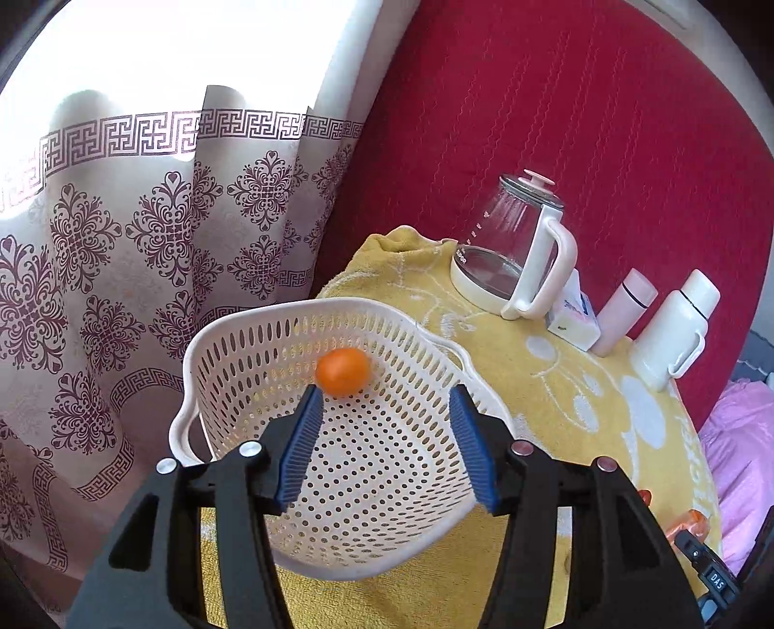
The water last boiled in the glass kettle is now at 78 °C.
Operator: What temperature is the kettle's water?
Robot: The kettle's water is at 78 °C.
Operator: Seen from the camera, which is farther off, the orange located at (342, 371) or the white perforated basket located at (232, 339)? Answer in a sentence.
Robot: Comparing the orange located at (342, 371) with the white perforated basket located at (232, 339), the object at greater depth is the orange.
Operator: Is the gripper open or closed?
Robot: The gripper is open.
Operator: Does the orange located at (342, 371) measure wider than 3 centimeters across?
Robot: Yep
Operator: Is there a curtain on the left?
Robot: Yes, a patterned one.
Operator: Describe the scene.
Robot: A white perforated basket with a round orange fruit in it sits on a yellow patterned cloth, in front of an open gripper. Behind it are a glass kettle with a white handle, a small box, a pinkish bottle and a white flask-like container with a handle. A patterned curtain hangs on the left, and a deep red surface fills the background.
